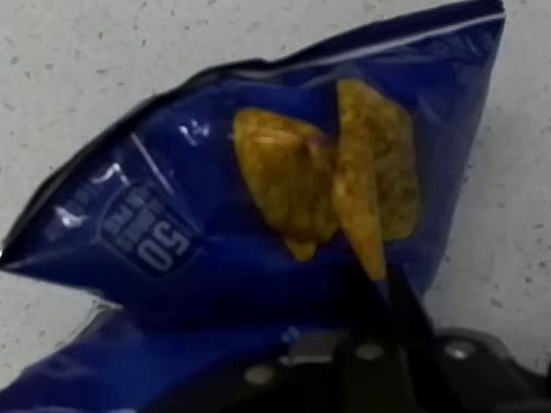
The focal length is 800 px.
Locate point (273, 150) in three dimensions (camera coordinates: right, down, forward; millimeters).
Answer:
(-1, -10, 147)

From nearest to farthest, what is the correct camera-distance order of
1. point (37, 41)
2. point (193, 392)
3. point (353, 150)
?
point (193, 392)
point (353, 150)
point (37, 41)

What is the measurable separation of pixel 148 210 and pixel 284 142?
0.094 ft

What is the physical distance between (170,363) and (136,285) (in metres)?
0.017

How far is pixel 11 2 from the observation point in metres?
0.273

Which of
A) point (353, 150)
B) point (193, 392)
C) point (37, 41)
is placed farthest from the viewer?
point (37, 41)

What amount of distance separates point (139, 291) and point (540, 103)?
6.96 inches

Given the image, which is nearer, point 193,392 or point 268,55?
point 193,392

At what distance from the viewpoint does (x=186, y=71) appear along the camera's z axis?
0.907 feet

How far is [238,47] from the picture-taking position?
27.5cm

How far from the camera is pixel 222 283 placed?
15.2 cm

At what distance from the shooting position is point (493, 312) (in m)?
0.290

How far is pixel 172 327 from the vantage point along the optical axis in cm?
15.9

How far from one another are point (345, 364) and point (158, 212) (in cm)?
4.8

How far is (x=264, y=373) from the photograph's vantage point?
0.393 ft

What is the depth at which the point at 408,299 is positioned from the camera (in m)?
0.149

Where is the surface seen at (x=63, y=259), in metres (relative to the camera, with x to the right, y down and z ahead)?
(-0.041, 0.010, 0.150)

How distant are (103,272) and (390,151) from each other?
2.34 inches

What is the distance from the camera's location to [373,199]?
14.8 centimetres

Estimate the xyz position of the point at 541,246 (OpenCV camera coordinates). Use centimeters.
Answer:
(9.3, 1.4, 28.5)

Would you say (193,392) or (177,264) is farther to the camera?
(177,264)

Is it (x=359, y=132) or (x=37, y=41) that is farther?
(x=37, y=41)
